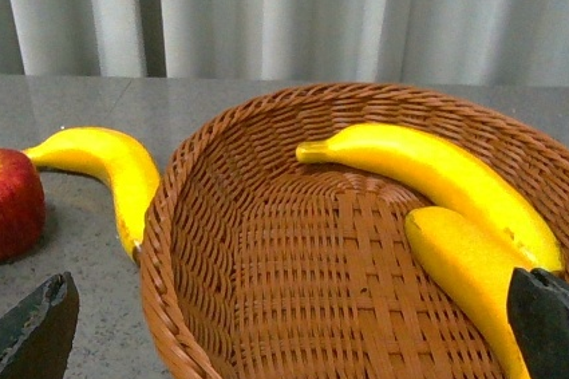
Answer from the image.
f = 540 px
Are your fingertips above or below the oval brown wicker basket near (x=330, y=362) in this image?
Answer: above
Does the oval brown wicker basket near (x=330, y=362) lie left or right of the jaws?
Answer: right
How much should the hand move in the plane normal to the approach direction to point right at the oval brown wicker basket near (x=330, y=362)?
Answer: right 3.9 centimeters, then down 14.7 centimeters
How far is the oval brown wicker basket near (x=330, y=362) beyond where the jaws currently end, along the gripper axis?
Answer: 10.4 centimeters
